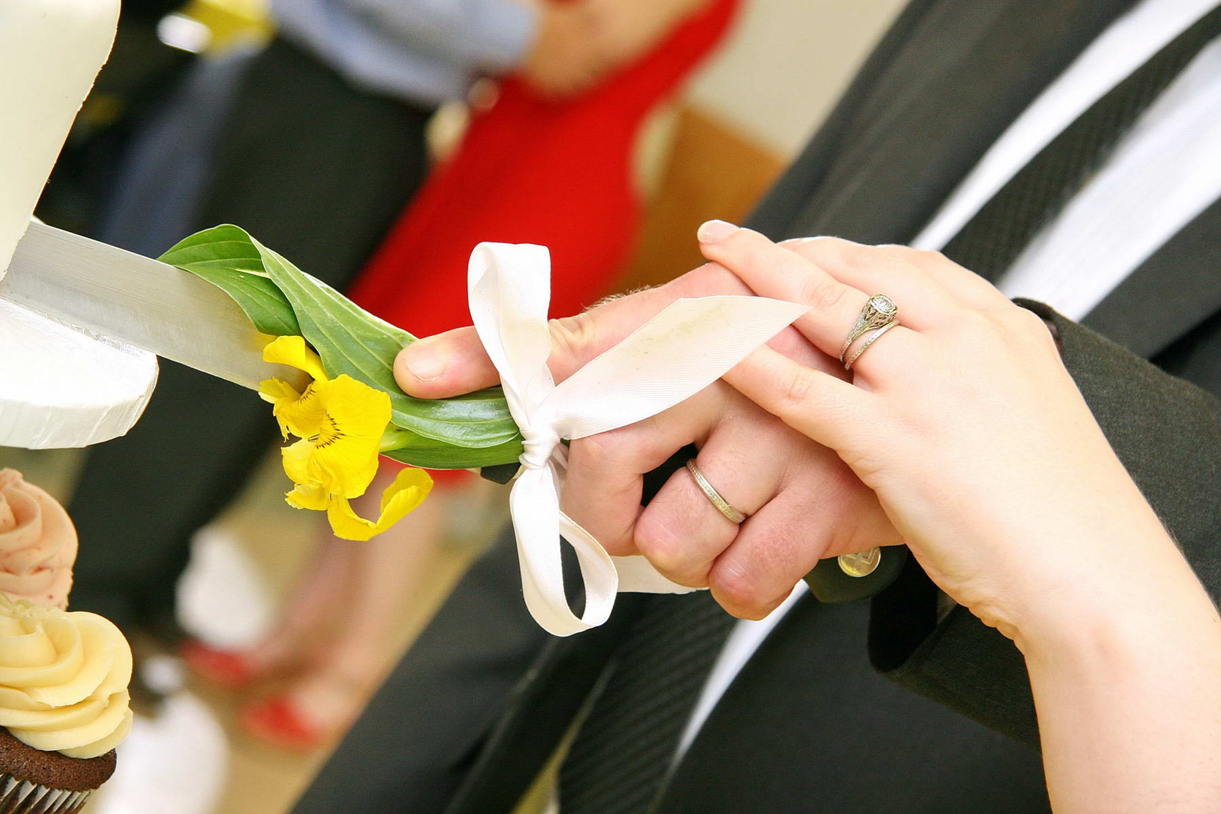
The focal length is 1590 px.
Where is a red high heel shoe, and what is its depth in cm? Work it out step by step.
Location: (281, 725)
Edges: (242, 710), (325, 741)
Size in pixels = √((325 − 242)² + (741 − 710)²) = 89 px
Real size ≈ 15.0 cm
Distance = focal length × real size ÷ size in pixels = 1590 × 15.0 ÷ 89 = 268.0 cm
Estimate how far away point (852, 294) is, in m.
0.999
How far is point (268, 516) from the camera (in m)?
3.428
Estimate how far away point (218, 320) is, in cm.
87.6
